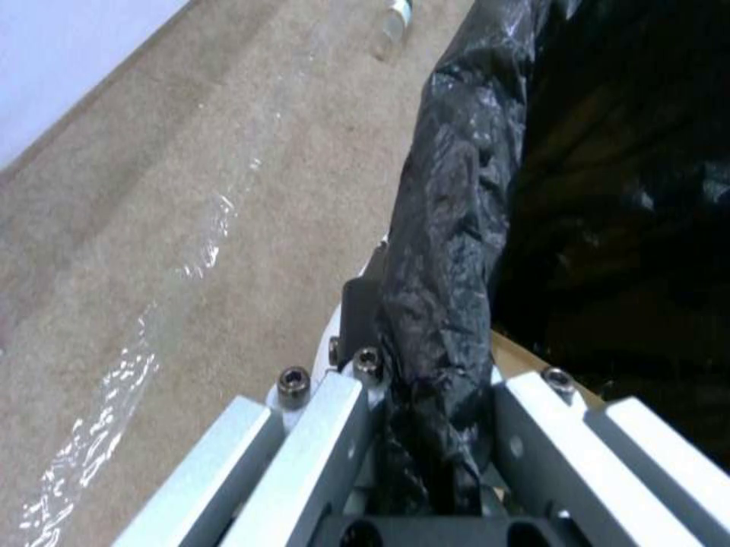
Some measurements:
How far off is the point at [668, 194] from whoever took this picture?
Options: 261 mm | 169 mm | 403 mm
169 mm
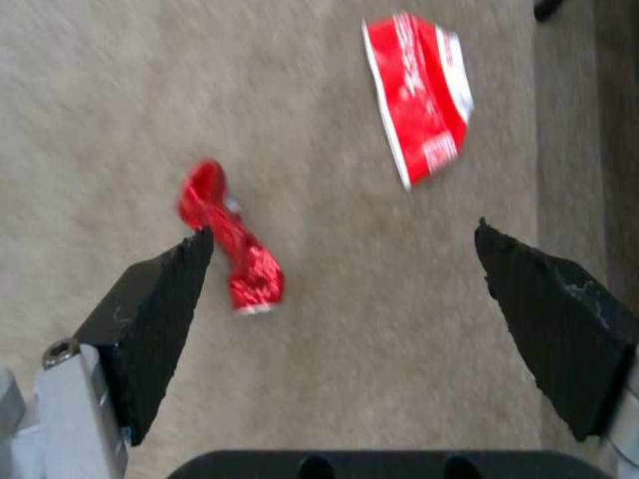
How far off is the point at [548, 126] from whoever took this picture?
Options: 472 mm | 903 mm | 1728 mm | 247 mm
472 mm
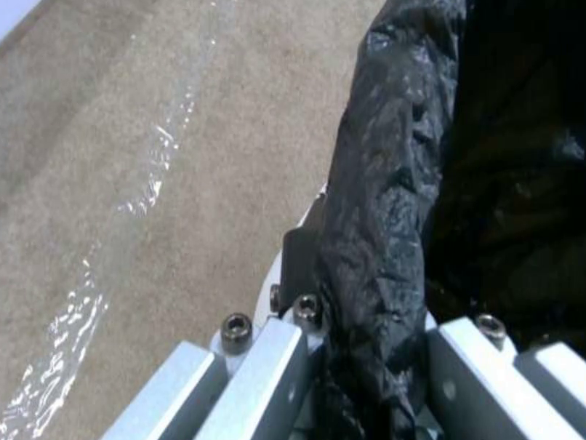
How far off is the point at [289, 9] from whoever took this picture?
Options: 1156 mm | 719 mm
719 mm
